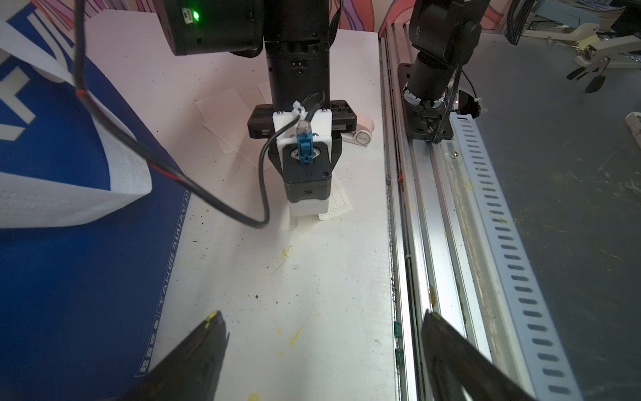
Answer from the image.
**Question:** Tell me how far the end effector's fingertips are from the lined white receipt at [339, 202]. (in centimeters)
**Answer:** Something like 19.8 centimetres.

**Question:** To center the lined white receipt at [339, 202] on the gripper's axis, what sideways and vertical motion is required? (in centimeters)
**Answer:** Go 2.3 centimetres to the right and 4.7 centimetres down.

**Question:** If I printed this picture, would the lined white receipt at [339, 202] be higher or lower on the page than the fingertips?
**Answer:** The lined white receipt at [339, 202] is higher in the picture.

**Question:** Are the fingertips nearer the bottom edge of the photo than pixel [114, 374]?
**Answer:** No.

